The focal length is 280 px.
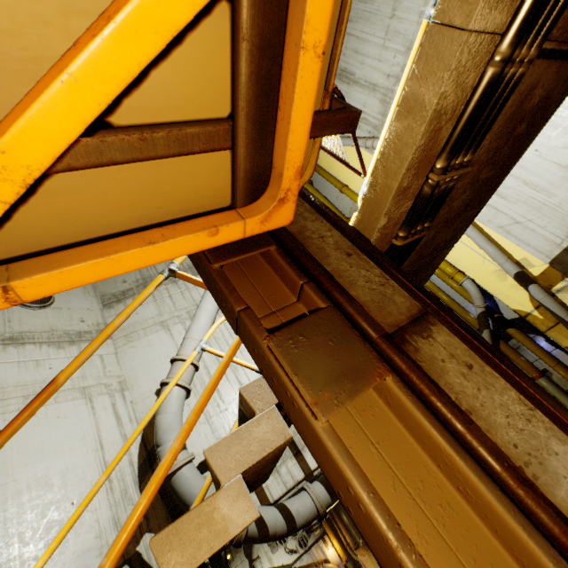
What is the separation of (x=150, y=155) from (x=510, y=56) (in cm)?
196

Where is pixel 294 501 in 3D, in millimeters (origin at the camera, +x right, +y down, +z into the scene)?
(189, 4043, 5270)

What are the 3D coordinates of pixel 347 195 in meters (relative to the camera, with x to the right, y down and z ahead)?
(2.13, -2.97, 9.55)

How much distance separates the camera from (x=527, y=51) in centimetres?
158

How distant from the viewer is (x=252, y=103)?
40.6 inches

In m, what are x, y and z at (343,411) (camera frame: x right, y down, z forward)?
(0.30, 0.63, 1.41)

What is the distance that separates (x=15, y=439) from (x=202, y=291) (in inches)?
203

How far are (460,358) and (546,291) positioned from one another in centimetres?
624

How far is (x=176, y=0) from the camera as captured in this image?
2.19ft

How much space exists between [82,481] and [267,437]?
16.9ft

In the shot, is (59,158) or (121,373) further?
(121,373)

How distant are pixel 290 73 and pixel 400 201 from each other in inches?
54.3

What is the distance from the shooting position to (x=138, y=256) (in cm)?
109

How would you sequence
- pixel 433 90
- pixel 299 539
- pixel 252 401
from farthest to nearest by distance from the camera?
pixel 299 539 > pixel 252 401 > pixel 433 90

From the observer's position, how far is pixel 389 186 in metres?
1.95

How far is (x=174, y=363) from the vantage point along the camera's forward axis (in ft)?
19.8

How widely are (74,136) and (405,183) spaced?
184 cm

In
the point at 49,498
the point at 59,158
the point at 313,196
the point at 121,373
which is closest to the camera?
the point at 59,158

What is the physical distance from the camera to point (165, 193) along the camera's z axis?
1.36 m

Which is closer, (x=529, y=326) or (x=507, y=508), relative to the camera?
(x=507, y=508)

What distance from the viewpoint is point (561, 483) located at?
1.24 metres

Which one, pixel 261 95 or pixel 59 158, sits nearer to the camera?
pixel 59 158

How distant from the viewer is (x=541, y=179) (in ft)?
18.5
